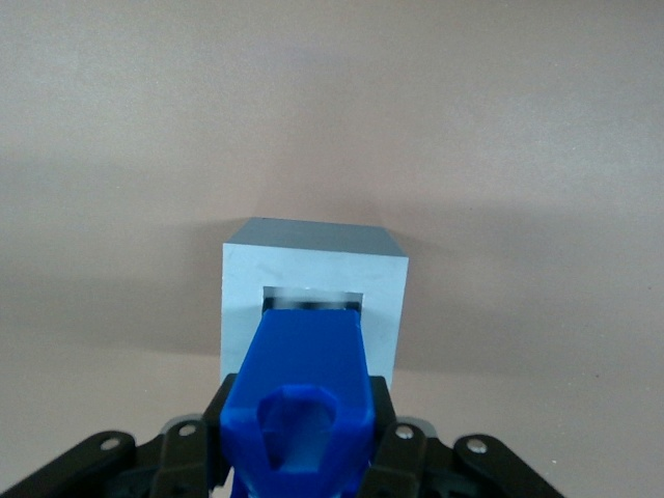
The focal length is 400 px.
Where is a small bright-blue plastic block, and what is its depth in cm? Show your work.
Position in the image: (298, 415)
Edge pixels: (225, 403), (372, 403)
Size in pixels = 372 − 225 = 147 px
Actual size ≈ 4.5 cm
Distance from the camera = focal length × actual size / size in pixels = 400 × 4.5 / 147 = 12.2 cm
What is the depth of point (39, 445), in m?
0.299
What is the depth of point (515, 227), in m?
0.277
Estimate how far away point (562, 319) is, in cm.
29.5
